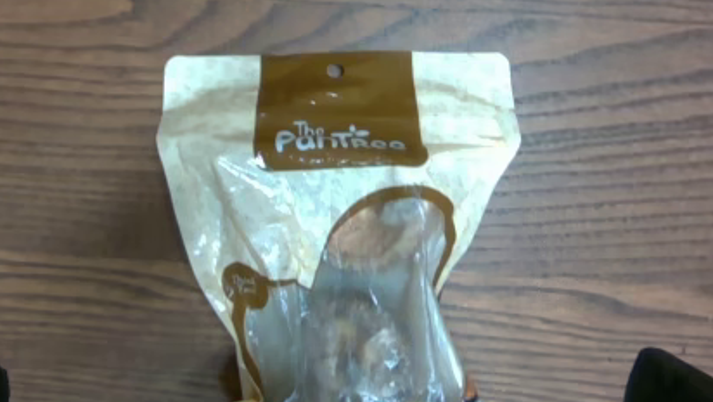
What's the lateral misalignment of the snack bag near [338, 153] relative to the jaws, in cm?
right by 1.5 centimetres
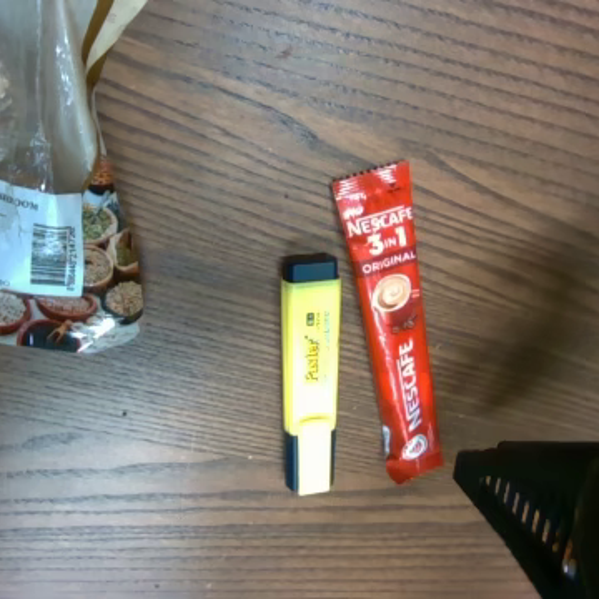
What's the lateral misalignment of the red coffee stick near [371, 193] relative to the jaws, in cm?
right by 4.4 centimetres
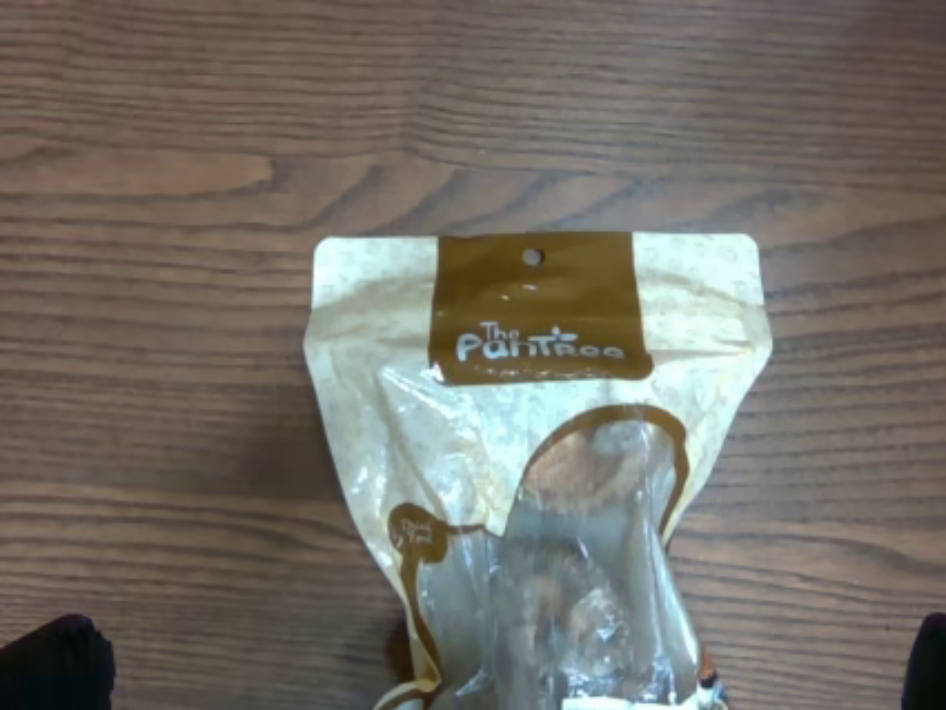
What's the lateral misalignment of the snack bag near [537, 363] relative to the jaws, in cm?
right by 1.5 centimetres
